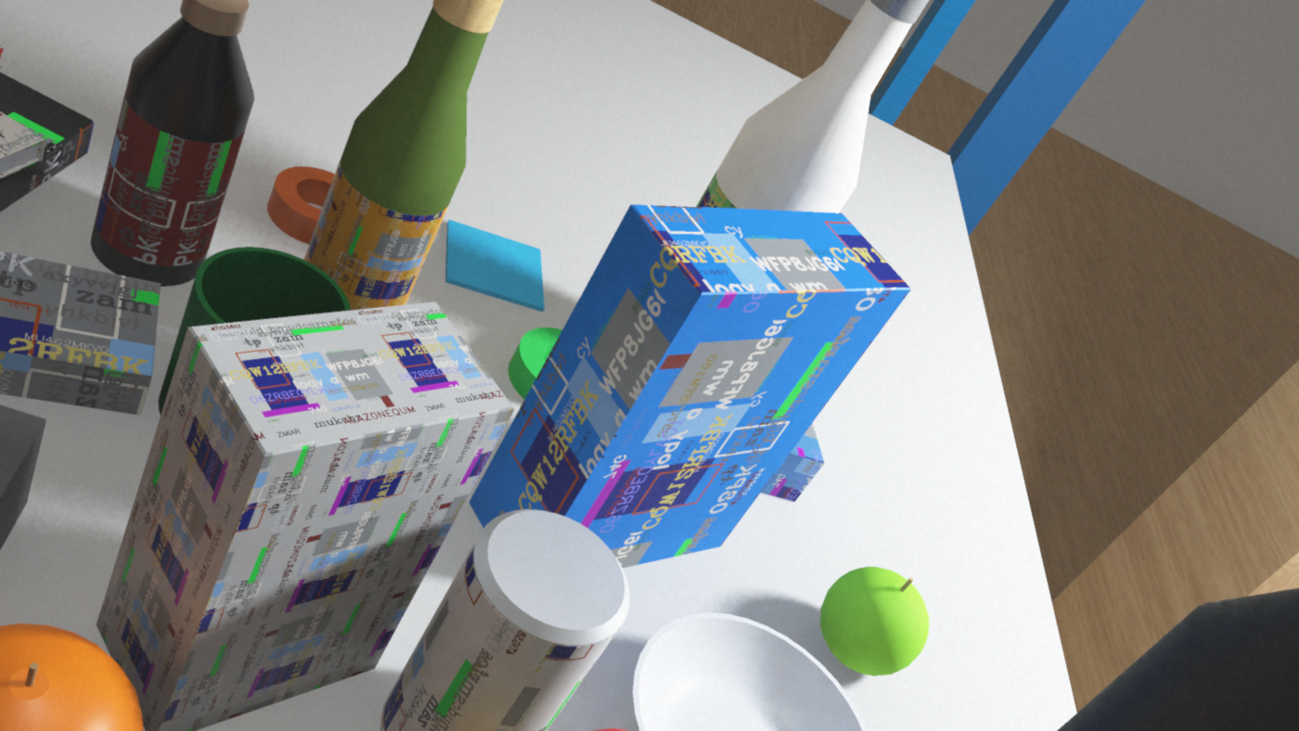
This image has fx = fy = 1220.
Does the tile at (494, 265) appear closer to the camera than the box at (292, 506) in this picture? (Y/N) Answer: N
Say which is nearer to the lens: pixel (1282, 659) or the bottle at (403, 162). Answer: pixel (1282, 659)
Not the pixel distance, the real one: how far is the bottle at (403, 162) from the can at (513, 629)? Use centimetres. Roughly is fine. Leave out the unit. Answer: 26
